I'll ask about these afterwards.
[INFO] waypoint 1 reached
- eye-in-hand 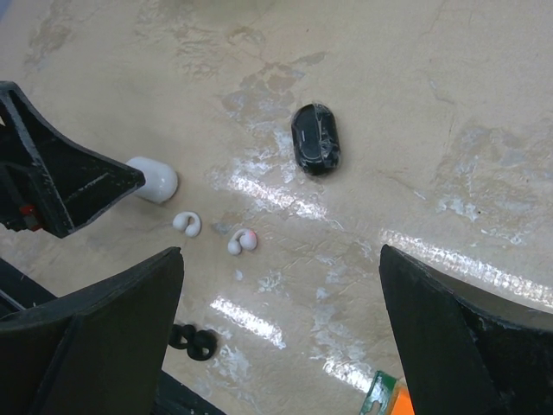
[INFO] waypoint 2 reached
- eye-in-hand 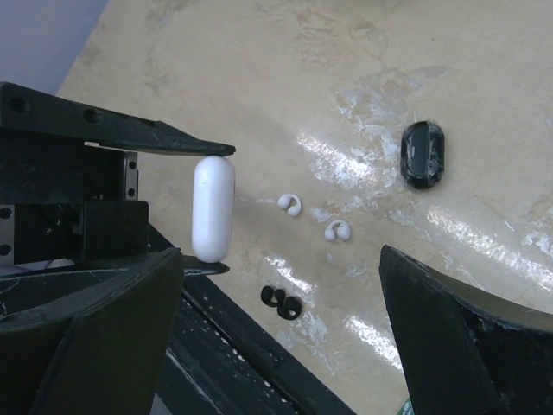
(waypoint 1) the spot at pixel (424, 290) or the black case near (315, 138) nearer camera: the spot at pixel (424, 290)
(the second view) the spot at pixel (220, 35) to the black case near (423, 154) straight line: 33.1 centimetres
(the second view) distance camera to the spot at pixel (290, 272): 37.4 centimetres
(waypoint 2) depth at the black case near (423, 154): 31.5 centimetres
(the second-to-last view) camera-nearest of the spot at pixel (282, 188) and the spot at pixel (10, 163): the spot at pixel (10, 163)
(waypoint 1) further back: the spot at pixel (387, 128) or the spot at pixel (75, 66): the spot at pixel (75, 66)
